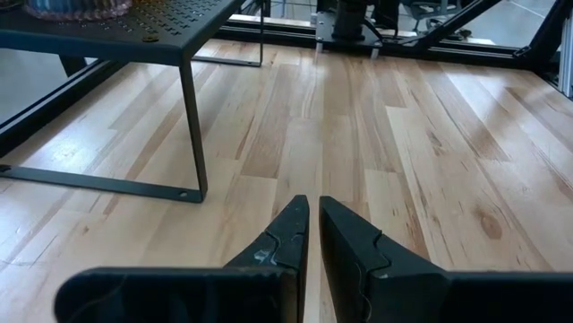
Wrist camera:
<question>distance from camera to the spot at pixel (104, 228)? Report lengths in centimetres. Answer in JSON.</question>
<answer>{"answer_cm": 23.4}</answer>
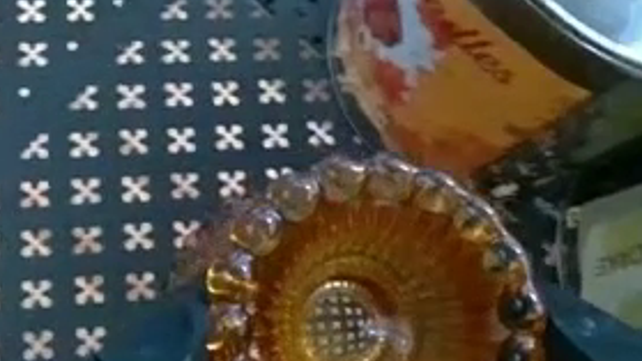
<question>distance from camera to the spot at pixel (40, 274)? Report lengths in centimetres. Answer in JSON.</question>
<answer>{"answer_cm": 16.3}</answer>
